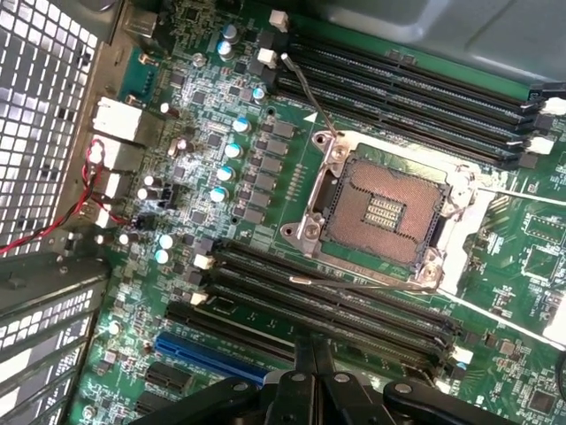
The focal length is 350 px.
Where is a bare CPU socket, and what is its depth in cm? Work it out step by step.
Position in the image: (381, 208)
Edges: (334, 195), (432, 228)
Size in pixels = √((432 - 334)² + (228 - 195)²) = 103 px
Actual size ≈ 5.8 cm
Depth = focal length · actual size / size in pixels = 350 · 5.8 / 103 = 19.7 cm
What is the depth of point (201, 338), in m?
0.213
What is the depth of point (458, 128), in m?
0.189
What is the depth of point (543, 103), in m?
0.175
